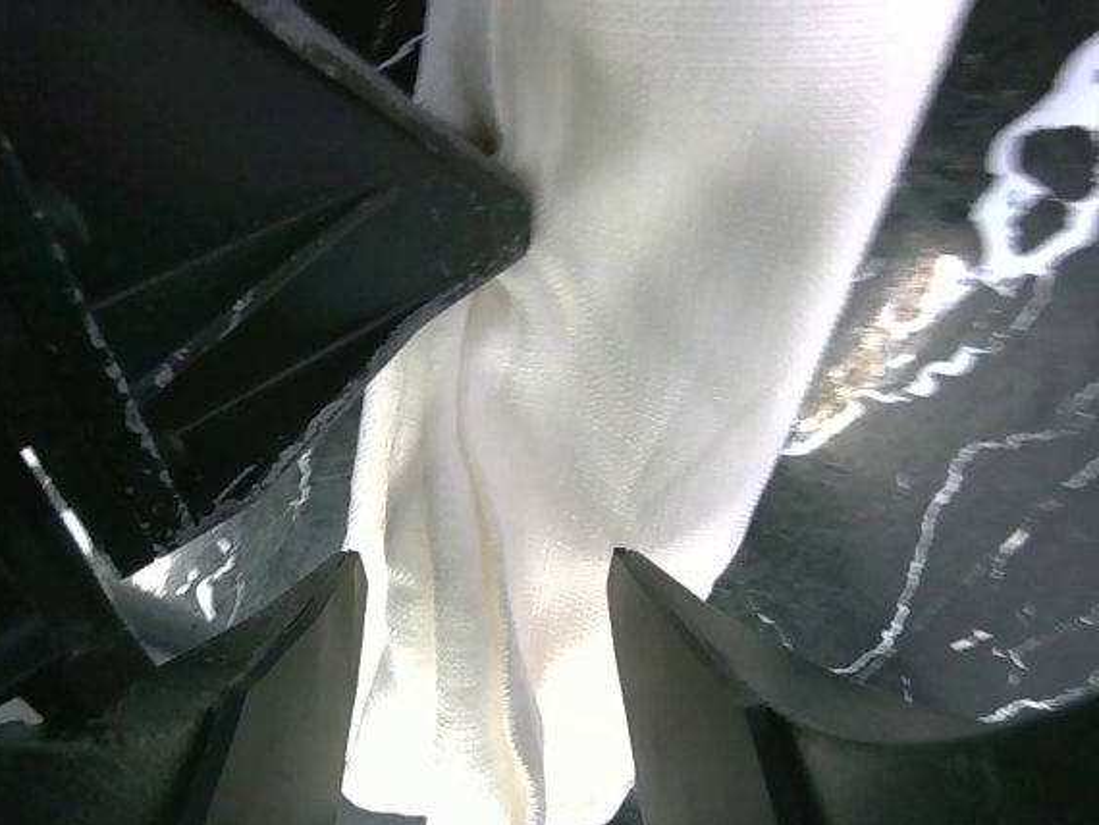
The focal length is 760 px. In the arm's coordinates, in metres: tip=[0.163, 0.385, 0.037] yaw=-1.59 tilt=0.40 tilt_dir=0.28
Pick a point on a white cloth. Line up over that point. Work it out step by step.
White cloth: pixel (706, 149)
Where the gripper would land: (480, 569)
Offset right in the picture ~ 0.036 m
Offset up in the picture ~ 0.077 m
Picture right, in the arm's axes = (cos(yaw), sin(yaw)) = (cos(-1.59), sin(-1.59)) = (-0.019, -1.000)
Picture up, in the arm's axes = (-sin(yaw), cos(yaw)) = (1.000, -0.019)
Move = offset right * picture right + offset up * picture up = 0.036 * (-0.019, -1.000) + 0.077 * (1.000, -0.019) = (0.076, -0.037) m
New position = tip + move = (0.163, 0.385) + (0.076, -0.037) = (0.239, 0.348) m
Distance to move = sqrt(0.076**2 + (-0.037)**2) = 0.085 m
Lined up before moving (within 0.02 m)? 0.085 >= 0.02, so no
